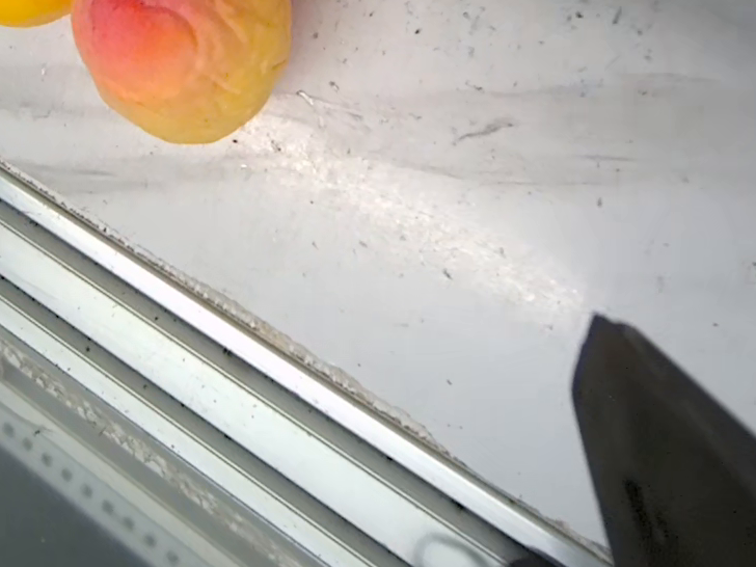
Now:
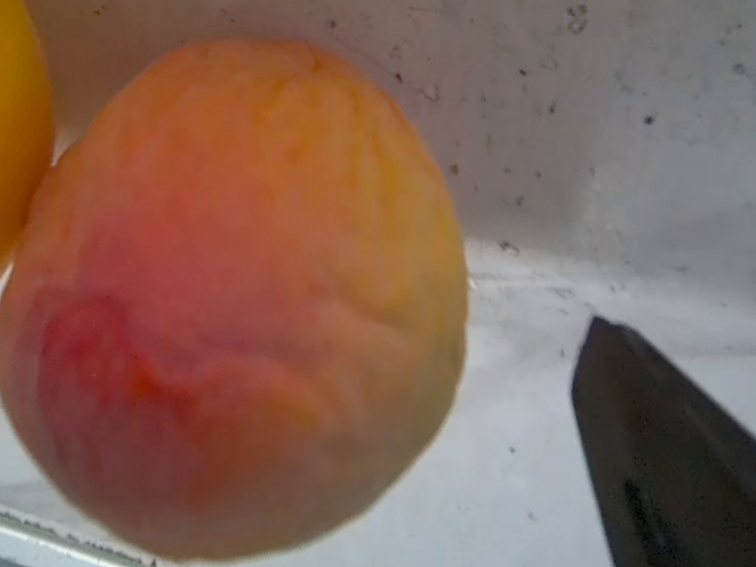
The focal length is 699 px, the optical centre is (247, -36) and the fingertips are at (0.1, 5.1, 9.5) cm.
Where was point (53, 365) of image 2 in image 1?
out of view
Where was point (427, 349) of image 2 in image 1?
[256, 44]
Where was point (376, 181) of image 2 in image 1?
out of view
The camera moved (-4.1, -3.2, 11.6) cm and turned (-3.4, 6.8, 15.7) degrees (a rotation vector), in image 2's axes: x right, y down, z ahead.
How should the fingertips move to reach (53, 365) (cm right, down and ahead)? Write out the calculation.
Match in image 1: out of view, so can't triangulate
Depth by eye ~ 8.2 cm
Right of the camera ~ -2.3 cm
Down from the camera ~ 4.4 cm
Offset = (right, down, depth) - fingertips = (-2.3, 4.4, 8.2) - (0.1, 5.1, 9.5) = (-2.4, -0.7, -1.3) cm
Between the fingers? maybe
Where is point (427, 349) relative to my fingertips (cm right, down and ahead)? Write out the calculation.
Match in image 1: (256, 44)
Lens distortion: small
Without the rotation = (256, 44) rotated by (3.4, -6.8, -15.7) degrees = (190, 9)
Disparity in y = 9 - 349 = -340 px
Pixels from centre = 9 - (-36) = 45 px
Depth = (focal length * move down - pixels from centre * move ahead) / disparity = (699 * (-3.2) - 45 * 11.6) / (-340) = (-2236.8 - 522) / (-340) = -2758.8 / (-340) = 8.1 cm
Right of the camera ~ 2.1 cm
Down from the camera ~ 4.2 cm
Offset = (right, down, depth) - fingertips = (2.1, 4.2, 8.1) - (0.1, 5.1, 9.5) = (2.0, -0.9, -1.4) cm
Between the fingers? maybe
